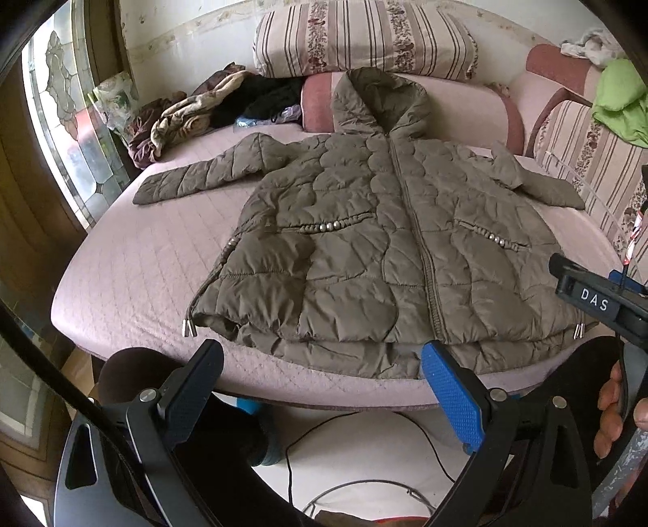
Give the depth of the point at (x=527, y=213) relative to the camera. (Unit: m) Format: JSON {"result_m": 0.315}
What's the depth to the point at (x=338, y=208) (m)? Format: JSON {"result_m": 0.343}
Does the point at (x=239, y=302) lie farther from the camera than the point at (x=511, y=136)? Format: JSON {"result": false}
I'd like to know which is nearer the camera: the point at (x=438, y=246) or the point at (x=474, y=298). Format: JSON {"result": "point at (x=474, y=298)"}
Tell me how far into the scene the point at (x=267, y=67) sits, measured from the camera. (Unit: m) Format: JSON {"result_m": 0.622}
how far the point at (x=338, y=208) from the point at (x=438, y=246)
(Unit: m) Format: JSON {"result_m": 0.146}
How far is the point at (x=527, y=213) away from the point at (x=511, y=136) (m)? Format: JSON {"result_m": 0.567}
